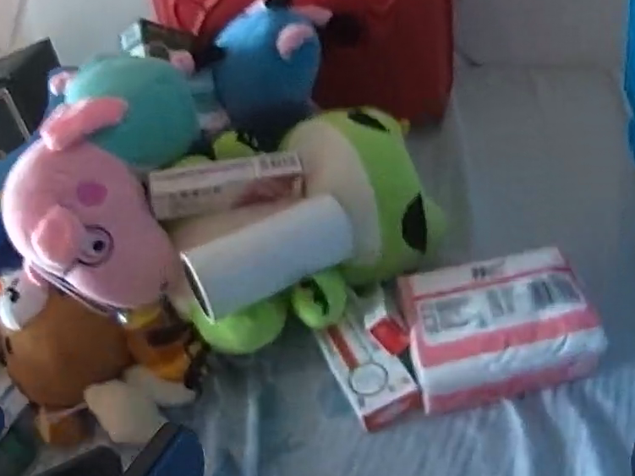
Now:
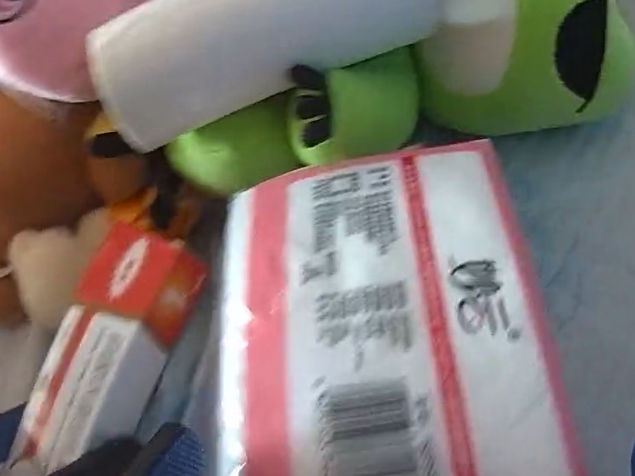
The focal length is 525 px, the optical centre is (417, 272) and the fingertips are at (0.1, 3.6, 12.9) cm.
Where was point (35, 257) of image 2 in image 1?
[107, 405]
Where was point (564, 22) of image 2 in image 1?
[403, 217]
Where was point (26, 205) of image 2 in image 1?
[91, 367]
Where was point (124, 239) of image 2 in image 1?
[169, 385]
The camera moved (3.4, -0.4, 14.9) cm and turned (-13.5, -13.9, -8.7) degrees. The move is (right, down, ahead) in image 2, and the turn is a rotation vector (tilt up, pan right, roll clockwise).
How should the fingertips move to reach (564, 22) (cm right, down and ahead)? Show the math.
Match in image 1: (403, 217)
Lens distortion: too large to triangulate
Depth ≈ 17.9 cm
Right of the camera ≈ 5.6 cm
Down from the camera ≈ -9.6 cm
Offset = (right, down, depth) - fingertips = (5.6, -9.6, 17.9) - (0.1, 3.6, 12.9) = (5.5, -13.2, 5.0) cm
Would closing now pinch that exact spot? no
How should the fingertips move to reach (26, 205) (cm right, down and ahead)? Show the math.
Match in image 1: (91, 367)
Lens distortion: significant, but it mostly cancels in the depth
With the camera's turn undone = (91, 367) rotated by (13.5, 13.9, 8.7) degrees = (248, 203)
Disparity in x = 248 - 26 = 222 px
Pixels from centre = 248 - 417 = -169 px
Depth = (focal length * move right - pixels from centre * move ahead) / disparity = (525 * 3.4 - (-169) * 14.9) / 222 = (1785 - (-2518.1)) / 222 = 4303.1 / 222 = 19.4 cm
Right of the camera ≈ -18.3 cm
Down from the camera ≈ -3.1 cm
Offset = (right, down, depth) - fingertips = (-18.3, -3.1, 19.4) - (0.1, 3.6, 12.9) = (-18.4, -6.7, 6.5) cm
Would closing now pinch that exact spot? no
